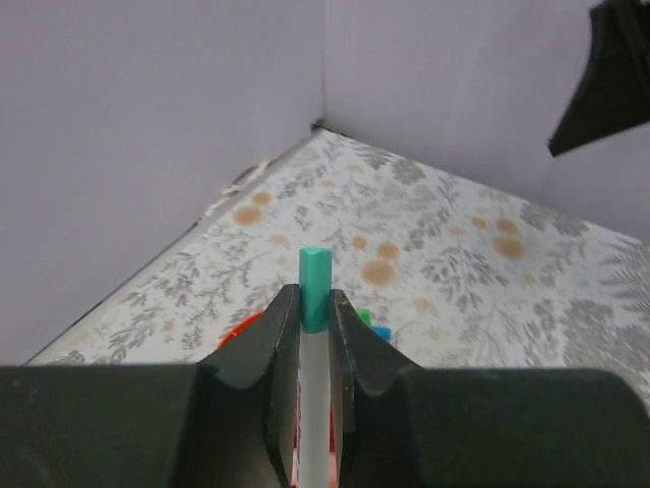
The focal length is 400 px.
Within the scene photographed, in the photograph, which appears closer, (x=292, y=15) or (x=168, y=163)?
(x=168, y=163)

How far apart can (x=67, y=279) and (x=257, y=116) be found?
0.351m

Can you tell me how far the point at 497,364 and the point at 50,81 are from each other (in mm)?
508

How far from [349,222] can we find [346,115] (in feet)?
0.881

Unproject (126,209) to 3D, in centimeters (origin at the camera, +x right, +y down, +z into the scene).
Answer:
(-24.1, -4.1, 47.7)

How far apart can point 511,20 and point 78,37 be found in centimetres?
49.8

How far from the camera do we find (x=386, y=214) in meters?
0.572

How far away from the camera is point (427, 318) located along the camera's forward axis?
453mm

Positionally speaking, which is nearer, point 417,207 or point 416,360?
point 416,360

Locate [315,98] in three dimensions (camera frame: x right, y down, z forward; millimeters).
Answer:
(-17, -263, 724)

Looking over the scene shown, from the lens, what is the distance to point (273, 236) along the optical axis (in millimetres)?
541

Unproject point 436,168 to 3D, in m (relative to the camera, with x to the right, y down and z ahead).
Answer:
(0.191, -0.129, 0.693)

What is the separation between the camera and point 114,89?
0.407 metres

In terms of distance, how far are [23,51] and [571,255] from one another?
2.063 feet

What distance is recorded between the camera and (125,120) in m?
0.433

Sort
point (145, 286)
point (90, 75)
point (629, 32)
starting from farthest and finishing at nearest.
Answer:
point (145, 286) → point (90, 75) → point (629, 32)

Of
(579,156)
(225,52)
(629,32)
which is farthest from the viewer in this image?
(579,156)

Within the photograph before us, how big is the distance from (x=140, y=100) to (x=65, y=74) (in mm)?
85

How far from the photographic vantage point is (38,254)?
0.403 meters

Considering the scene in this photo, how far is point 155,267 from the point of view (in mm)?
506

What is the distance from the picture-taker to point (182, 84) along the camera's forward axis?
0.478 m

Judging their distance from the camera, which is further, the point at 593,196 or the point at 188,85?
the point at 593,196

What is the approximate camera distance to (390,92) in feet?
2.167
